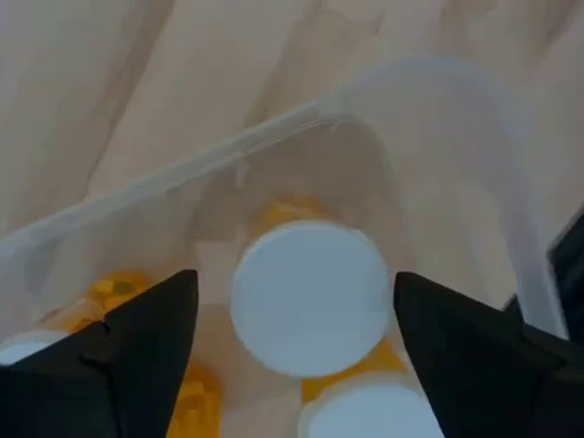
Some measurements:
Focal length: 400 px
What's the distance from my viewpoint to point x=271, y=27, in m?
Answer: 0.166 m.
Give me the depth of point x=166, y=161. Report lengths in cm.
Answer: 17.3 cm.
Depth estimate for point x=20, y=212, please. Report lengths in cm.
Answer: 17.6 cm.
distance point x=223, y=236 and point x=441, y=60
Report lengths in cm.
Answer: 12.4 cm.
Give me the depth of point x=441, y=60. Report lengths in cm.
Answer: 17.5 cm.
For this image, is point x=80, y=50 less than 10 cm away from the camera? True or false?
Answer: False.
